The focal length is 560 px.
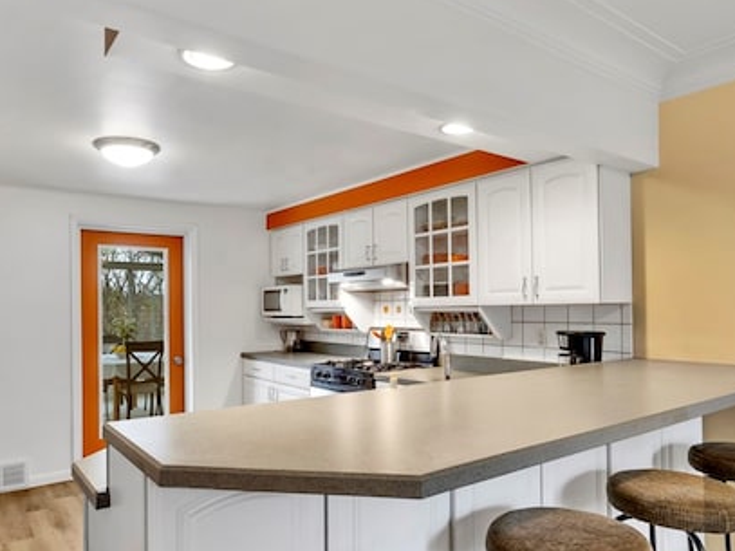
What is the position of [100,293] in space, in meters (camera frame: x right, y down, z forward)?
(-2.21, 0.15, 4.53)

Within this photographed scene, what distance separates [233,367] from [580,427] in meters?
4.16

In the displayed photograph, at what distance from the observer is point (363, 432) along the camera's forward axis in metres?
1.36

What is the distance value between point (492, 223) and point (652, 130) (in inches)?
36.4

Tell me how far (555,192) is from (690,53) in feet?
2.67

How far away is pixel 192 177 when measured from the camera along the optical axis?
4024mm

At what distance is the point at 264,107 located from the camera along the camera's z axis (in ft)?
8.75

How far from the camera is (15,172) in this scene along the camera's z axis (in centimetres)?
369

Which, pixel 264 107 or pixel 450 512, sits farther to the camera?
pixel 264 107

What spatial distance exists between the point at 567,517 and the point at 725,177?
1.88m

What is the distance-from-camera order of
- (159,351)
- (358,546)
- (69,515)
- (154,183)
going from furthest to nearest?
1. (159,351)
2. (154,183)
3. (69,515)
4. (358,546)

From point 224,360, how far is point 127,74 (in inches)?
129

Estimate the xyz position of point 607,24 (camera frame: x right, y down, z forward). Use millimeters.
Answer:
(894, -934, 2187)

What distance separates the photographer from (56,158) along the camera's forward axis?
11.1 feet

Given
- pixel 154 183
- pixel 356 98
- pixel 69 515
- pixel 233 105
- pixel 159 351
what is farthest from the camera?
pixel 159 351

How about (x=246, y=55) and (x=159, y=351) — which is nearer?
(x=246, y=55)

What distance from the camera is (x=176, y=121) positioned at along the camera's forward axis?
283 centimetres

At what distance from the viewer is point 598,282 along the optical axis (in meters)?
2.78

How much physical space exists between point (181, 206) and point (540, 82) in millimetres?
3565

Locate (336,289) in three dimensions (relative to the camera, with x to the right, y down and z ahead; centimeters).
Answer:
(-26, 13, 459)

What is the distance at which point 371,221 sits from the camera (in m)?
4.22

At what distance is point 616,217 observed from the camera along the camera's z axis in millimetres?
2876

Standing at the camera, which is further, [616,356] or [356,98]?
[616,356]
